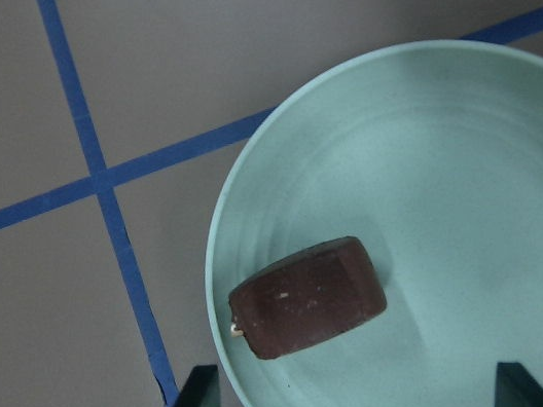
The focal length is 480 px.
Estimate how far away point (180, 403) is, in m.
0.12
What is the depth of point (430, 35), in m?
0.22
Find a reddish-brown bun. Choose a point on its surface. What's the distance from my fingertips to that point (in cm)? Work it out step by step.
Where the fingertips would meet: at (354, 377), depth ≈ 16.0 cm
Reddish-brown bun: at (306, 297), depth ≈ 18.6 cm
Forward = object depth - fingertip depth = 18.6 - 16.0 = 2.6 cm
Right of the fingertips ≈ -1.7 cm
Down from the fingertips ≈ -2.2 cm
Total distance = √(forward² + right² + down²) = √(2.6² + (-1.7)² + (-2.2)²) = 3.8 cm
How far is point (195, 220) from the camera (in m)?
0.24
